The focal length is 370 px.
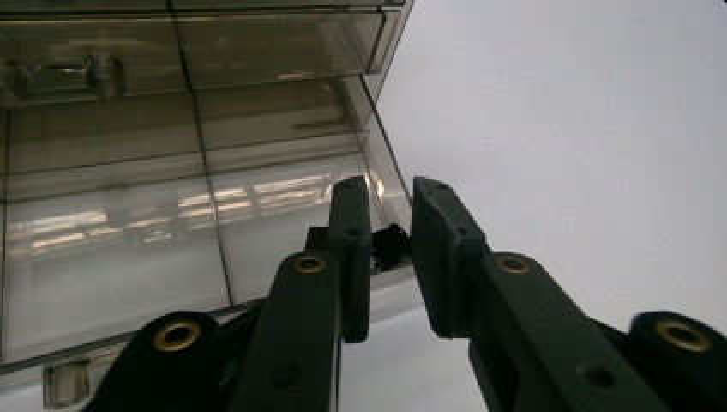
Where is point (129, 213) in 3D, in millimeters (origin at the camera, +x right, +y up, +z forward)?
(-94, -3, 148)

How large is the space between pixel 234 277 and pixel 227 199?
3.4 cm

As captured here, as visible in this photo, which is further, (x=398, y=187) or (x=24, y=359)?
(x=398, y=187)

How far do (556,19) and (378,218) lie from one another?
9.51 inches

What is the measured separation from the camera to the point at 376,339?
0.149m

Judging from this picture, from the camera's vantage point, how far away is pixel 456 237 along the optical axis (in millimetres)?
80

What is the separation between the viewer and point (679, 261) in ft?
0.672

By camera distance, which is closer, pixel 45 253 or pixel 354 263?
pixel 354 263

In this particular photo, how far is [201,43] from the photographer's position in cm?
12.2

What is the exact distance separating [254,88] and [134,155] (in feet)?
0.215

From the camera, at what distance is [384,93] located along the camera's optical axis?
0.692ft

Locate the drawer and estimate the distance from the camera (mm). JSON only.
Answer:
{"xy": [129, 249], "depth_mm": 142}

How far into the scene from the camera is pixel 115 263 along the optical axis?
139 millimetres

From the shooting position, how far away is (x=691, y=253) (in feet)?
0.688

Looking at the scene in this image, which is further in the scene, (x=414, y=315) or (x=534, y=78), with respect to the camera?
(x=534, y=78)

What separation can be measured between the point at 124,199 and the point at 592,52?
0.322 metres

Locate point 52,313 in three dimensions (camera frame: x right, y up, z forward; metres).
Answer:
(-0.107, -0.037, 0.127)

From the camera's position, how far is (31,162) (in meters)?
0.148
